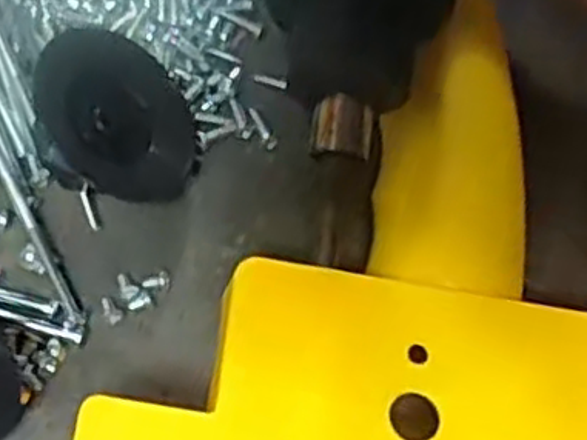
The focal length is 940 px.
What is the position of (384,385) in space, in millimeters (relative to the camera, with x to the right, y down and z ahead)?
(19, 35, 201)

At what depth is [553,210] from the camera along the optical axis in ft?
0.905

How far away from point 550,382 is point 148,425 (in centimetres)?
8.5

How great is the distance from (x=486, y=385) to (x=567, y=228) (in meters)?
0.084

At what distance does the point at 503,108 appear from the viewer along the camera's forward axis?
244mm

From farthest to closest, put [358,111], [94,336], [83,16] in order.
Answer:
[83,16]
[94,336]
[358,111]

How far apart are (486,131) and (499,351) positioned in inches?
2.36

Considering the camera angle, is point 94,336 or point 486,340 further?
point 94,336

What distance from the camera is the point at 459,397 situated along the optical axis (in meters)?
0.202

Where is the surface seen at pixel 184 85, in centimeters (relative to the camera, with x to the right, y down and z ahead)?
(-3.1, -3.8, 26.6)

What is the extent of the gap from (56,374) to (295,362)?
0.227 ft

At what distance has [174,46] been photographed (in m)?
0.269

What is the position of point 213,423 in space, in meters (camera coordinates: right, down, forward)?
(-0.016, 0.042, 0.191)

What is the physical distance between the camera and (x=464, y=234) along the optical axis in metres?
0.229

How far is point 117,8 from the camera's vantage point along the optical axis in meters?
0.269

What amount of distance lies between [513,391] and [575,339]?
0.019 meters

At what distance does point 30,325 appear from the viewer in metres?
0.231

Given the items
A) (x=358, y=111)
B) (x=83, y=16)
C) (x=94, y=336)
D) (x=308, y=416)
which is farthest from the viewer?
(x=83, y=16)

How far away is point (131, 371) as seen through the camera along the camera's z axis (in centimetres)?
23.7

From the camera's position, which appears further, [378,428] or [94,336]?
[94,336]

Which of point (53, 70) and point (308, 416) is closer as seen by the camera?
point (308, 416)

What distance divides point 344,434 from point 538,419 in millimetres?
41

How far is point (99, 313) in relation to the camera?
9.43 inches
